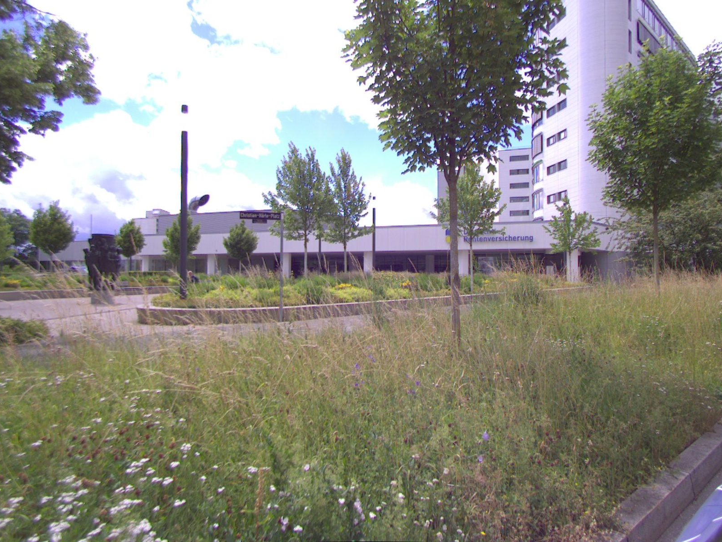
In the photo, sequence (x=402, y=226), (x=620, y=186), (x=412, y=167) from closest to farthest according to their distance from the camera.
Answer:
(x=412, y=167), (x=620, y=186), (x=402, y=226)

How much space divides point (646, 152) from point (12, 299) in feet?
94.6

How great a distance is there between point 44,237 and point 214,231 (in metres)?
21.9

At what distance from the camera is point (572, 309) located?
26.7 ft

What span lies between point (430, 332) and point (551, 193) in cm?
5011

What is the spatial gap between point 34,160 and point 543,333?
512 inches

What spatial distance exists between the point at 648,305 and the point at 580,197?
4373 cm

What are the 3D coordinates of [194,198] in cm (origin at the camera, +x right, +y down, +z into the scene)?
(-2429, -1015, 6585)

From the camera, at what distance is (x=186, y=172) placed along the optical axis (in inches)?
540

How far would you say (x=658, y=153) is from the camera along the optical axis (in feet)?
34.8

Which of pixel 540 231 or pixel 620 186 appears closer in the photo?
pixel 620 186

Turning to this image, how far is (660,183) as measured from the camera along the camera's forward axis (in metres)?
11.6

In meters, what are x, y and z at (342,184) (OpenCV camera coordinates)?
(-0.93, -4.22, 22.53)

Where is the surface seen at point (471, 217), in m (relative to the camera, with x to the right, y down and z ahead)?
(5.12, -2.40, 20.54)

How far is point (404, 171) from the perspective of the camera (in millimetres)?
6248

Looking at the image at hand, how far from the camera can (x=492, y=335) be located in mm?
6501

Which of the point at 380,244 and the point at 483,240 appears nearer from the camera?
the point at 483,240

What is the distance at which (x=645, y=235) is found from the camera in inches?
731

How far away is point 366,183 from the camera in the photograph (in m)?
23.2

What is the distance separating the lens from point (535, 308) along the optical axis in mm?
7901

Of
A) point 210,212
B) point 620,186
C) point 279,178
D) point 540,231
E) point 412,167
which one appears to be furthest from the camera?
point 210,212

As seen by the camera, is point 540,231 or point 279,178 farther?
point 540,231

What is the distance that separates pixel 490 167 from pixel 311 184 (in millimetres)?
15504
